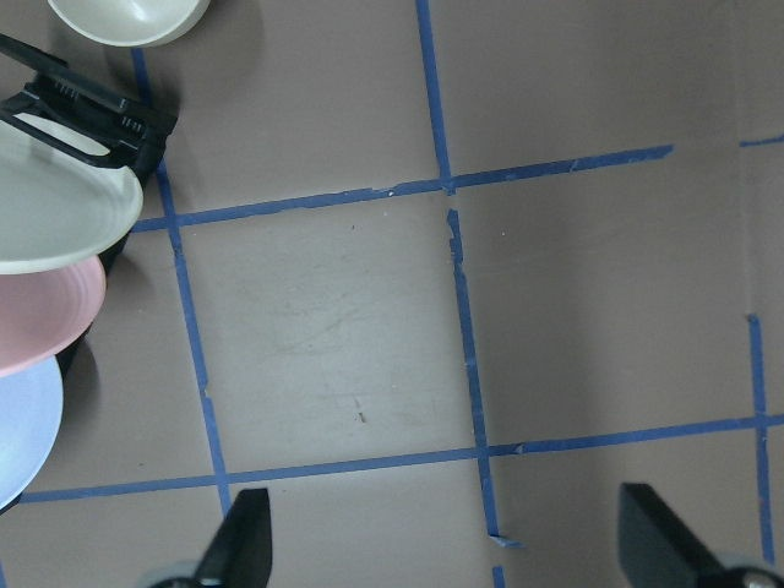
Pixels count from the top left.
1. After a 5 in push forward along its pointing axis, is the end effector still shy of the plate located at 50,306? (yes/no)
yes
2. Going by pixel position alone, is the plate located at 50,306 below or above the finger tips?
above
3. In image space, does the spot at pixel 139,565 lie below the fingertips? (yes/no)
yes
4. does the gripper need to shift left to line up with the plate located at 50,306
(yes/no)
yes
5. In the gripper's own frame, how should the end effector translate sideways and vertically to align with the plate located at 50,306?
left 10.3 in, up 0.9 in
